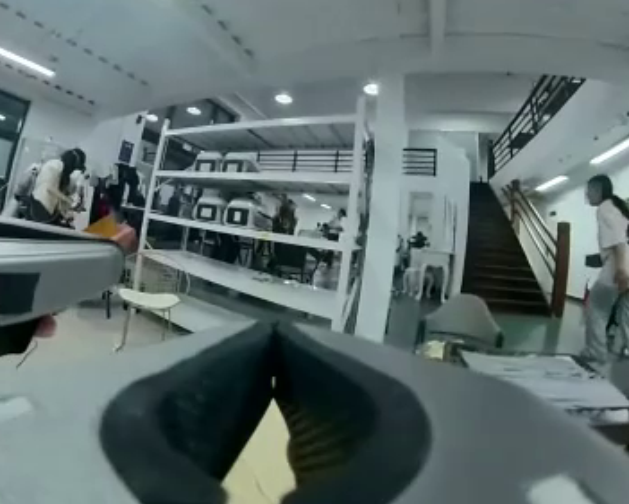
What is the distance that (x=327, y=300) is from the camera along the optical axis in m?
1.990

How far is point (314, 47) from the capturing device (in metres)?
2.189

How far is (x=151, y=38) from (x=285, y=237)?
258.9cm

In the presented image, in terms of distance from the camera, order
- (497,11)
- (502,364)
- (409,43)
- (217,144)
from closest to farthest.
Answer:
(502,364), (497,11), (409,43), (217,144)

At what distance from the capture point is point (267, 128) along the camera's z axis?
6.379 feet

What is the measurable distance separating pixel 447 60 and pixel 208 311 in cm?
320.4

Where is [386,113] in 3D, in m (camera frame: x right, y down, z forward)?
(0.636, -1.134, 2.055)

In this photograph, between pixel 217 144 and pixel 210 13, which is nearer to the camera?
pixel 210 13

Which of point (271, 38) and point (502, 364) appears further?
point (271, 38)

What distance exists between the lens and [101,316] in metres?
2.108

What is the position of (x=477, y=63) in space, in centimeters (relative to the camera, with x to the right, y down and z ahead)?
(147.7, -151.9, 180.3)

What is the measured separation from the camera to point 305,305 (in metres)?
1.785

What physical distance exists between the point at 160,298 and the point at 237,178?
1.071m

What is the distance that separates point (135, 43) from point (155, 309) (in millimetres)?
2846

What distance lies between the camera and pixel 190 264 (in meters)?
2.311

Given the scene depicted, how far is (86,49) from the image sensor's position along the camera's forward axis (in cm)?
193.0

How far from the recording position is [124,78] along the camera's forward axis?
2685 millimetres

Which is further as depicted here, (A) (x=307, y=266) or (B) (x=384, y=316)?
(A) (x=307, y=266)

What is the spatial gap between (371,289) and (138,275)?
215.5 centimetres

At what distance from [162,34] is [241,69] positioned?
3.089ft

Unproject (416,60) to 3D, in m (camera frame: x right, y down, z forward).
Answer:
(0.969, -1.637, 1.950)

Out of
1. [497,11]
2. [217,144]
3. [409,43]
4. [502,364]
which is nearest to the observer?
[502,364]

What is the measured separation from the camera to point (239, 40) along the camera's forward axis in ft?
6.827
